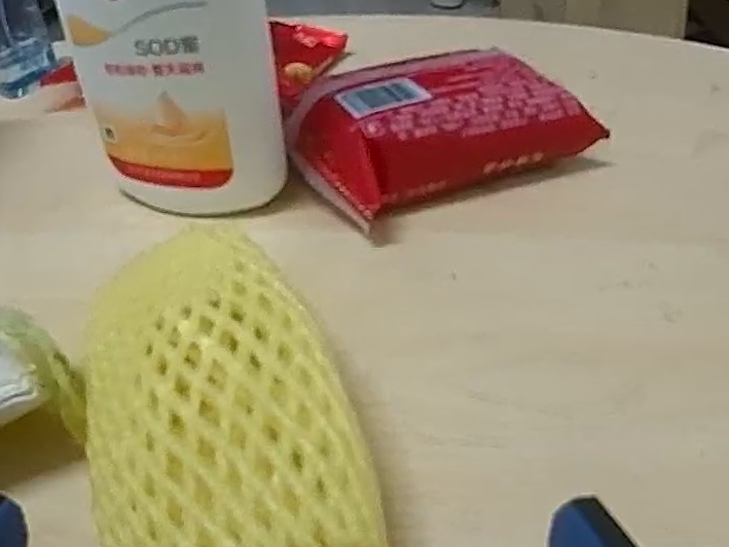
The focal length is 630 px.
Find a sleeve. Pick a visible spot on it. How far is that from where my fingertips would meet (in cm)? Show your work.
Where the fingertips would meet: at (291, 493), depth: about 12.9 cm
Sleeve: at (229, 452), depth: about 12.9 cm
Ahead = object depth - fingertip depth = 12.9 - 12.9 = 0.0 cm
Right of the fingertips: about -1.3 cm
Down from the fingertips: about -0.9 cm
Total distance = sqrt(ahead^2 + right^2 + down^2) = sqrt(0.0^2 + (-1.3)^2 + (-0.9)^2) = 1.6 cm
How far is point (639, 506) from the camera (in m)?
0.143
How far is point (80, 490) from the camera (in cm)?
16.6
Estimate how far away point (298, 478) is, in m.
0.123
